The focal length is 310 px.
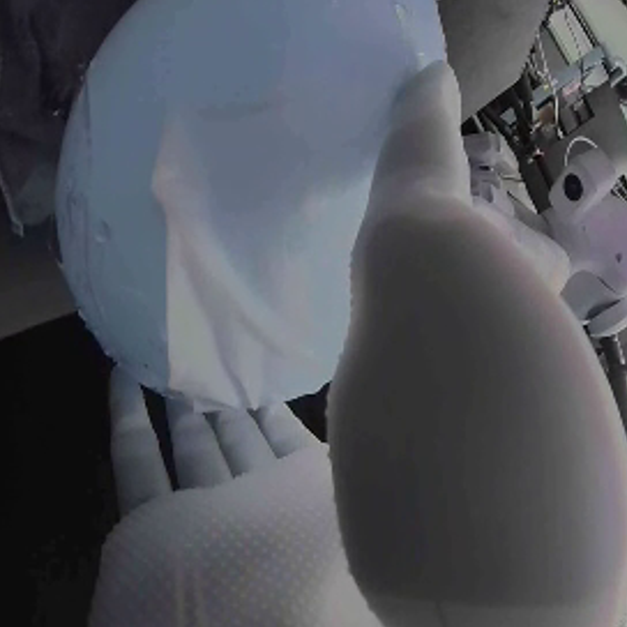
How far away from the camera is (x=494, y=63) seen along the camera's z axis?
370 millimetres

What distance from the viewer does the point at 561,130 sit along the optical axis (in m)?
0.966

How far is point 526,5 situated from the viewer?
25.1 cm

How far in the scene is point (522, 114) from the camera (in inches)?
23.61

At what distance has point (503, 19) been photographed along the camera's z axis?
26.6 cm

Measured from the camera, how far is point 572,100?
90.1 centimetres

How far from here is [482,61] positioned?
35.0 centimetres

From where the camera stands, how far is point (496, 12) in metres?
0.250
